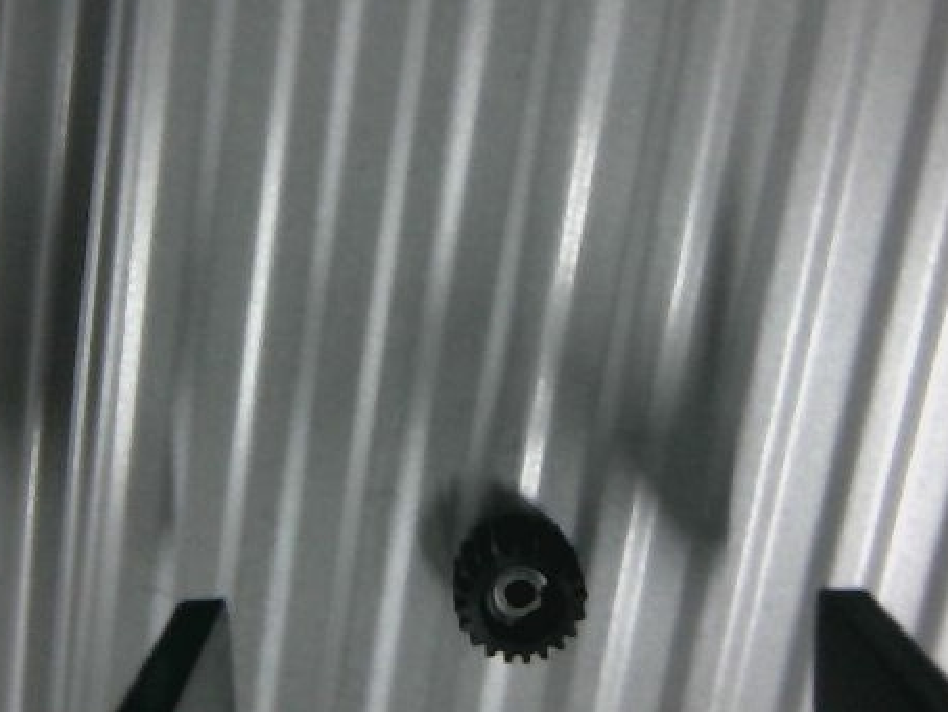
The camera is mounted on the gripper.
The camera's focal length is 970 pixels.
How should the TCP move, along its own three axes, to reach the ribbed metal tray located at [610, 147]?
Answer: right 0.015 m / up 0.077 m / forward 0.006 m
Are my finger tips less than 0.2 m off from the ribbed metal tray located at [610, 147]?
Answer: yes
